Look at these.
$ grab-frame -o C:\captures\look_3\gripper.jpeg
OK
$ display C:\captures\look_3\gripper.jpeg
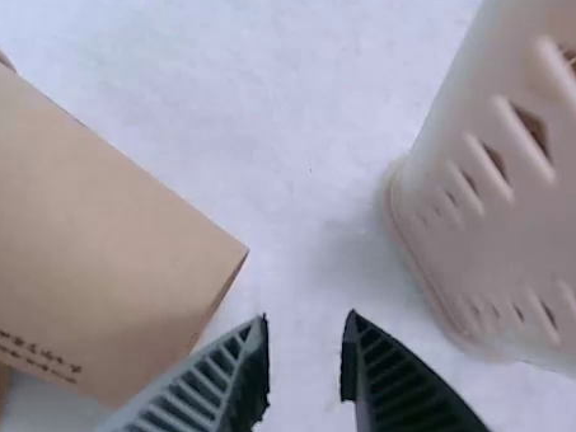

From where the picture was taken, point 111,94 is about 7.2 in away.
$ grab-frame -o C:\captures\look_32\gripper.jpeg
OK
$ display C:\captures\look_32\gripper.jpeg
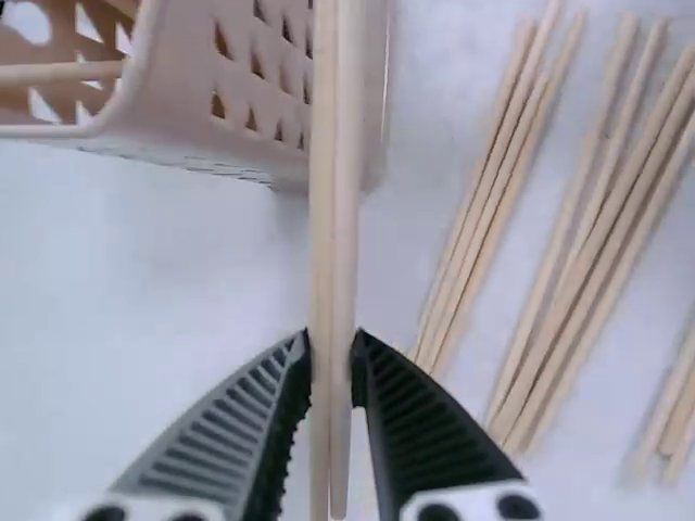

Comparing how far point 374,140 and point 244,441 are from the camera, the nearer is point 244,441.
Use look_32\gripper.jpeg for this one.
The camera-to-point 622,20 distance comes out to 7.7 in.
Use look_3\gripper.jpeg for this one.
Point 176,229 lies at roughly 5.3 in from the camera.
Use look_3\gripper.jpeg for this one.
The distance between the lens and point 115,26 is 7.3 in.
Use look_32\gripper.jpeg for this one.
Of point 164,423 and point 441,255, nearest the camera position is point 441,255.
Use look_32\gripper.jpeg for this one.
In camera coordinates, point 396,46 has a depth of 8.9 in.
